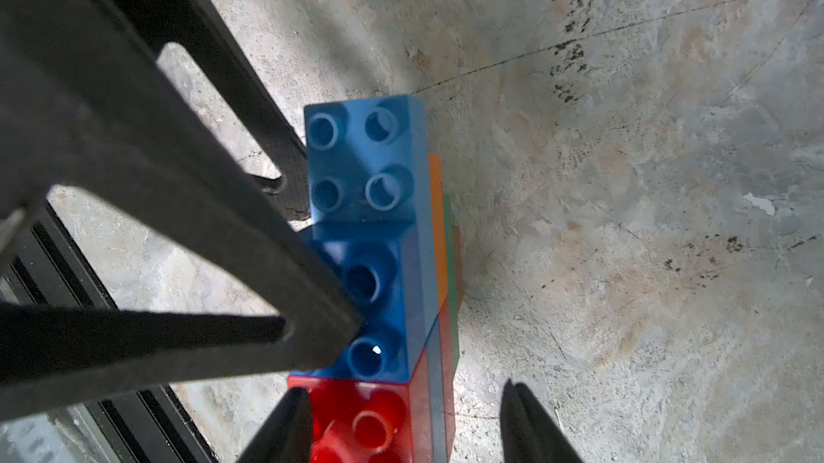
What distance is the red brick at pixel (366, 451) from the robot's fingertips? 1.3 centimetres
